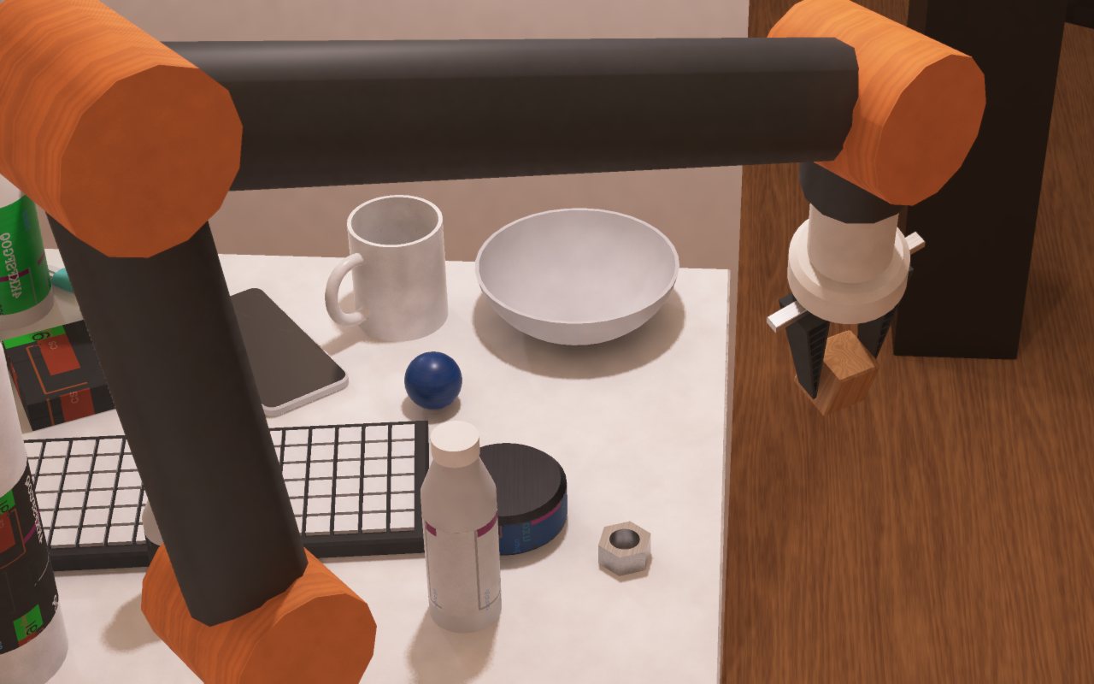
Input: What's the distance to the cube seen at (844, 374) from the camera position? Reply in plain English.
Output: The depth is 132 centimeters.
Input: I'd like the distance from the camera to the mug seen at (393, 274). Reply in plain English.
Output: I'd estimate 154 centimeters.
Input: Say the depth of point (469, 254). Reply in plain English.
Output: I'd estimate 206 centimeters.
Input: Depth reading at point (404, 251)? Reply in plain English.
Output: Its depth is about 153 centimeters.
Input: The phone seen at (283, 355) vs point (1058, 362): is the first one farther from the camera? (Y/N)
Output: N
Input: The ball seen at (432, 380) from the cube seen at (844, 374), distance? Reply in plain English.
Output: About 32 centimeters apart.
